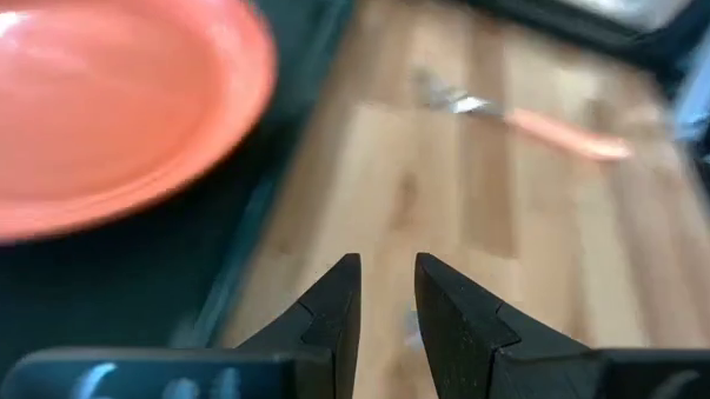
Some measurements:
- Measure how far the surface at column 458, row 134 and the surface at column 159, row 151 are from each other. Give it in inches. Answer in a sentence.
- The real-world distance between the surface at column 458, row 134 and the surface at column 159, row 151 is approximately 8.5 in.
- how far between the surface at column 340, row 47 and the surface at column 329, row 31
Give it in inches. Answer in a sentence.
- A straight line from the surface at column 340, row 47 to the surface at column 329, row 31 would be 0.7 in long.
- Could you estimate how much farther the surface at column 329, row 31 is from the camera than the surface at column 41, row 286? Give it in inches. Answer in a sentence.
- Relative to the surface at column 41, row 286, the surface at column 329, row 31 is further back by 5.7 in.
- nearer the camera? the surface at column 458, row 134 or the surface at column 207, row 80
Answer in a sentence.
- The surface at column 458, row 134 and the surface at column 207, row 80 differ in depth, and the closer of them is the surface at column 207, row 80.
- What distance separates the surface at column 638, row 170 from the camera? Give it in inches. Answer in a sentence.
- The surface at column 638, row 170 lies at roughly 13.3 in from the camera.
